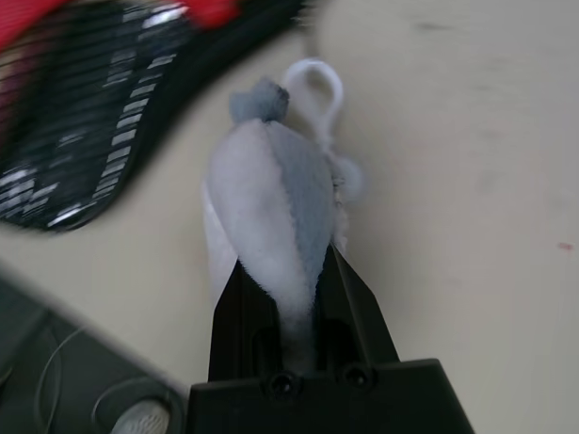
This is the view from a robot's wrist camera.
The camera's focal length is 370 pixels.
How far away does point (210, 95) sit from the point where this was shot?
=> 7.9 in
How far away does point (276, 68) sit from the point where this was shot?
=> 8.0 in
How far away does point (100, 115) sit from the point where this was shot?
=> 7.2 in
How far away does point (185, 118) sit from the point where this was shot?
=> 7.8 in
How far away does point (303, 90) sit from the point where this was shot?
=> 8.2 in
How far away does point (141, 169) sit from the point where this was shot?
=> 7.9 in
